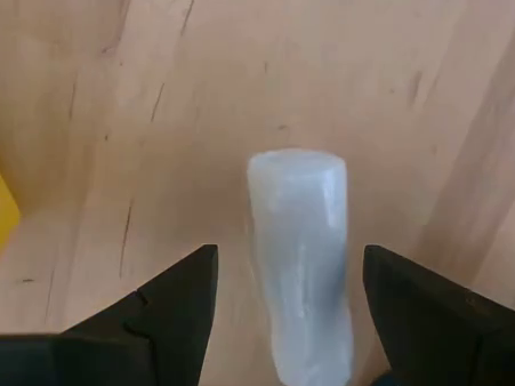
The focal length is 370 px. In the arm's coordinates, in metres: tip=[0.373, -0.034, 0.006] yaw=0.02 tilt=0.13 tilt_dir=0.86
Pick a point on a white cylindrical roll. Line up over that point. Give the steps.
White cylindrical roll: pixel (296, 177)
Where the gripper would land: (298, 258)
Error right in the picture ≈ -0.002 m
Error up in the picture ≈ 0.026 m
Picture right, in the arm's axes = (cos(yaw), sin(yaw)) = (cos(0.02), sin(0.02)) = (1.000, 0.020)
Picture up, in the arm's axes = (-sin(yaw), cos(yaw)) = (-0.020, 1.000)
Move = error right * picture right + error up * picture up = -0.002 * (1.000, 0.020) + 0.026 * (-0.020, 1.000) = (-0.003, 0.026) m
New position = tip + move = (0.373, -0.034) + (-0.003, 0.026) = (0.370, -0.008) m
Distance to move = sqrt((-0.003)^2 + 0.026^2) = 0.026 m
Already lined up (within 0.02 m)? 0.026 >= 0.02, so no
